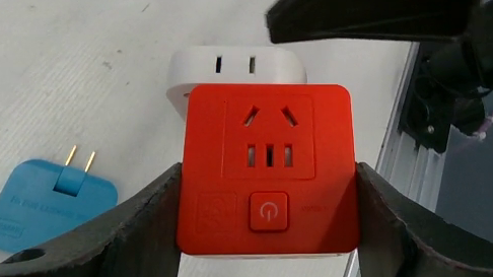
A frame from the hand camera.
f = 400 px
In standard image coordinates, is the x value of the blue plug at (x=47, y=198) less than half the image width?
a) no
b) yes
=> b)
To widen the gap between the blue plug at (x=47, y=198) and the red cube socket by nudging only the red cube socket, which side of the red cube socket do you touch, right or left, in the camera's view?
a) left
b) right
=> a)
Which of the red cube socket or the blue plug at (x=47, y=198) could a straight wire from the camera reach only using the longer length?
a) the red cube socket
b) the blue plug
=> b)
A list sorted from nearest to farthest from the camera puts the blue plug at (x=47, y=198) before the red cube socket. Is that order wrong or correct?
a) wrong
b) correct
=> a)
